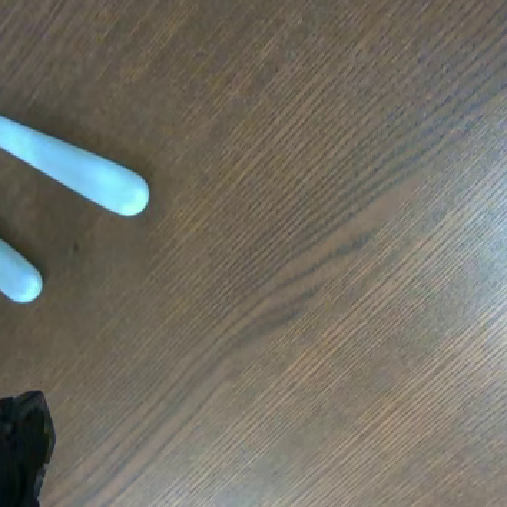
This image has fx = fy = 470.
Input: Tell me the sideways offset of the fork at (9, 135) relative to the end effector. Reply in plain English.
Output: To be in line with the fork at (9, 135), the fingertips should slide 5.1 inches left.
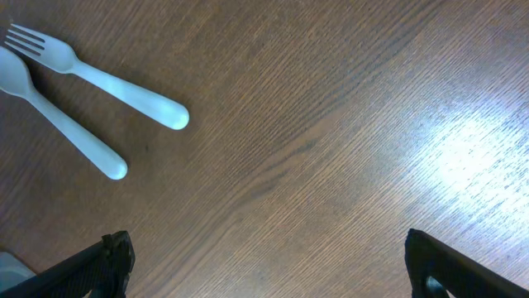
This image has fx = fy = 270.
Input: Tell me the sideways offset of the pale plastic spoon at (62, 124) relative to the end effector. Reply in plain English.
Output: To be in line with the pale plastic spoon at (62, 124), the fingertips should slide 6.9 inches left.
